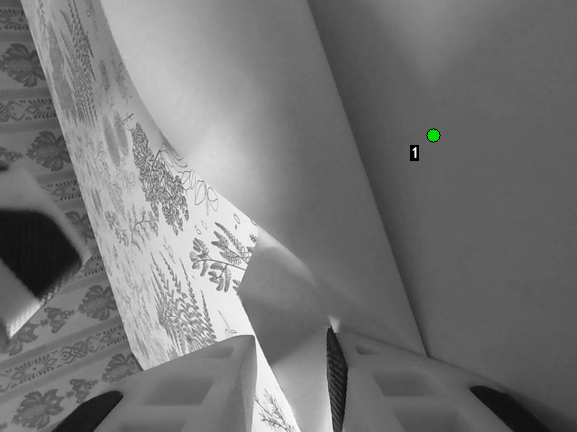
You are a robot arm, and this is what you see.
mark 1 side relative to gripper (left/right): Right.
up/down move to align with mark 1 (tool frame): 5.9 cm up.
